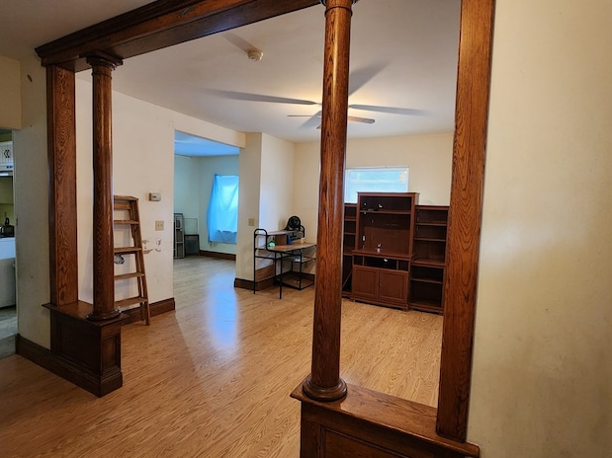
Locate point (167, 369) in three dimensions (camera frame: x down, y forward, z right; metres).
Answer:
(1.19, 2.63, -1.17)

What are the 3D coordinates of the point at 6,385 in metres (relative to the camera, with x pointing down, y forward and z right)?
(1.17, 2.35, -2.24)

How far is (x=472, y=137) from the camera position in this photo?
1058 millimetres

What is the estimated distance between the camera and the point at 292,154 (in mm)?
5801

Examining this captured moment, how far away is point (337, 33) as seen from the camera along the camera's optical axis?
126 cm

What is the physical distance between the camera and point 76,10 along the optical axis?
194 cm

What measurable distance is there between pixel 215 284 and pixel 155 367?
9.12ft

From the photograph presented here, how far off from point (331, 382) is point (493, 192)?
3.26 ft

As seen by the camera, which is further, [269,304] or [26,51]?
[269,304]

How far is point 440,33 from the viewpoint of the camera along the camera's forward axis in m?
1.94

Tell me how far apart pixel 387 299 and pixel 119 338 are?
131 inches

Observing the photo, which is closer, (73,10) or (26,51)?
(73,10)

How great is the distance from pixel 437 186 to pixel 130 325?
4.51m

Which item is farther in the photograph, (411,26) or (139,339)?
(139,339)

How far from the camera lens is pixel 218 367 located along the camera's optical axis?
2.69m

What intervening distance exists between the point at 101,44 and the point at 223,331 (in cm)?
277

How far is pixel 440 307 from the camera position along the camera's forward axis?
166 inches

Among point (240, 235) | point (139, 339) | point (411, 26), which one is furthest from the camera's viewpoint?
point (240, 235)

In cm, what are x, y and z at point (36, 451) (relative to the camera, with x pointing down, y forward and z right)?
(125, 177, -151)

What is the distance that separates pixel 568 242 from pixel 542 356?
38cm

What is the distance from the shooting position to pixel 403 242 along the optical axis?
4.78 meters

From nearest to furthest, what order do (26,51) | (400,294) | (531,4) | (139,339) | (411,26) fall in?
(531,4)
(411,26)
(26,51)
(139,339)
(400,294)

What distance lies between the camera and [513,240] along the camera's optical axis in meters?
1.03
